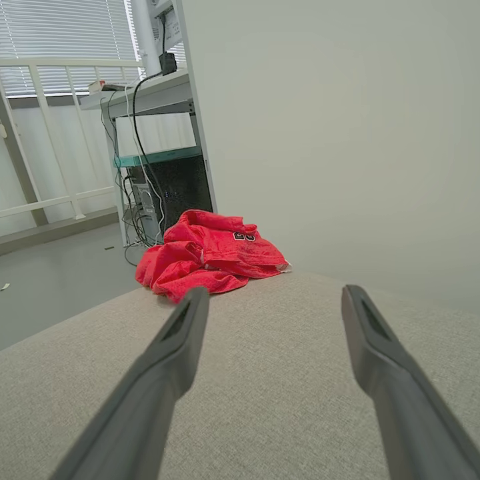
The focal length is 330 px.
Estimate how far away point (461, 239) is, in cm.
58.6
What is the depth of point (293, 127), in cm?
75.8
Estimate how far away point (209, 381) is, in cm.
29.1
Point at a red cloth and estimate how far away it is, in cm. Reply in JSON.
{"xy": [215, 254], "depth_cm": 47.8}
